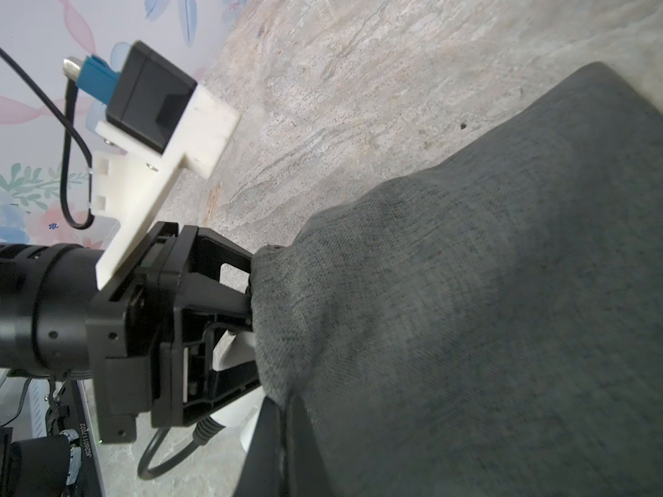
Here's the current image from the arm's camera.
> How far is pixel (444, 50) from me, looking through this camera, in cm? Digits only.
25.6
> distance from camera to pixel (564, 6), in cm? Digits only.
22.6
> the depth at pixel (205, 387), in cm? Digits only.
12.3
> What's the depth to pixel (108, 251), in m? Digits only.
0.105
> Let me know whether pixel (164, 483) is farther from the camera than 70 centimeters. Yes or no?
no
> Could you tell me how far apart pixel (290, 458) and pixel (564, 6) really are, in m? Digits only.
0.305
